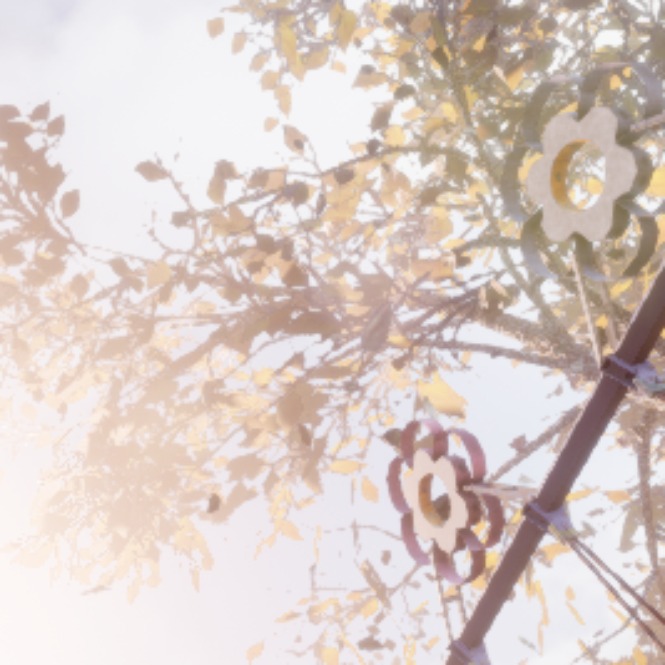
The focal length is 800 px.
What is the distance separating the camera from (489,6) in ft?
46.8

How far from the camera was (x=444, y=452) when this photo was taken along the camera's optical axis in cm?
579

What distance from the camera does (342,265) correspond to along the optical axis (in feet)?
45.8

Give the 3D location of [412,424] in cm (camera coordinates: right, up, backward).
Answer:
(56, -71, -603)

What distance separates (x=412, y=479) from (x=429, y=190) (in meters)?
13.0

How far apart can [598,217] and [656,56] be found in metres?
14.4

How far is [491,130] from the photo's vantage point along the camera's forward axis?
17.9m

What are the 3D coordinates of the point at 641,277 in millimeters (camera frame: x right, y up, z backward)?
(8937, 1522, -24602)

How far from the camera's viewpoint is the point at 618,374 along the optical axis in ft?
14.1

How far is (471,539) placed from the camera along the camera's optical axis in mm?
5542

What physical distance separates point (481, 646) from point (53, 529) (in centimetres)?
2254

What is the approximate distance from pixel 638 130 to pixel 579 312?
4309cm

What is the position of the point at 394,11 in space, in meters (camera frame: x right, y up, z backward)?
(1.42, 7.93, -20.50)

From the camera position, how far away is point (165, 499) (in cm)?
2655

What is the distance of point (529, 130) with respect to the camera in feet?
15.8

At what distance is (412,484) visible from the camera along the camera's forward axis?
5995 mm
